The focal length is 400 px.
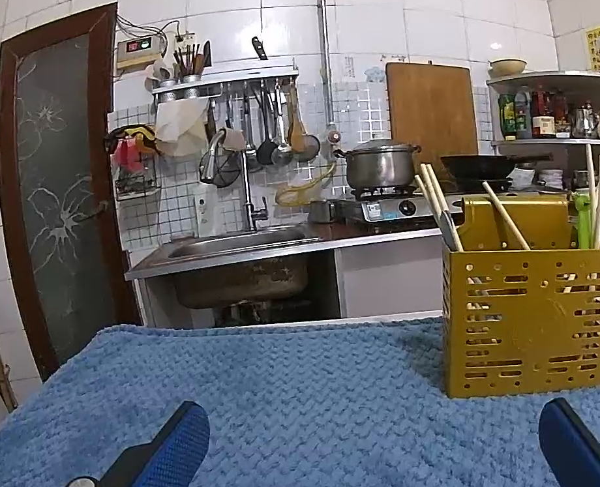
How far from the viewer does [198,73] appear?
1504mm

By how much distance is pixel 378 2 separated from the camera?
161.7 centimetres

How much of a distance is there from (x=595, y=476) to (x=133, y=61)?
182.8cm

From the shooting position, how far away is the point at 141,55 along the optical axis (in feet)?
4.87

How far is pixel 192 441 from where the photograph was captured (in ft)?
0.32

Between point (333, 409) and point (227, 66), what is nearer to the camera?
point (333, 409)

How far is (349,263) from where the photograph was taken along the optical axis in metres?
1.19

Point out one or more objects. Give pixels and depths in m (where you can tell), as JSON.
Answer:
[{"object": "green utensil", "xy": [583, 221], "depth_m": 0.305}, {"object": "sink", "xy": [235, 248]}, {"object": "pot", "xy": [378, 163], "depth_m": 1.324}, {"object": "yellow perforated utensil holder", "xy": [528, 321], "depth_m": 0.278}, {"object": "blue towel", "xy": [345, 463], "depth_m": 0.247}]

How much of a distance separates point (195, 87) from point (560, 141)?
5.070ft

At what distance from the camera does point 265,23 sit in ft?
5.15

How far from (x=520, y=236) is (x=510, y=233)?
0.01 m

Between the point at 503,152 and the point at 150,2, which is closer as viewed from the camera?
the point at 150,2

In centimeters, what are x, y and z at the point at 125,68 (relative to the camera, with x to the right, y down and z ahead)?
(-77.4, -75.9, 151.0)

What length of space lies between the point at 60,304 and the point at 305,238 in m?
1.23

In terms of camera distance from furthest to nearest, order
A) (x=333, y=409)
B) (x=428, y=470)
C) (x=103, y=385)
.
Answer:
(x=103, y=385) → (x=333, y=409) → (x=428, y=470)

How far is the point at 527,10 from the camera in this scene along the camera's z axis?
67.32 inches

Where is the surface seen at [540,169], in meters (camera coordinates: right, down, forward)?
(1.159, -0.398, 1.707)

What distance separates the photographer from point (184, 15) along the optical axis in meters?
1.52
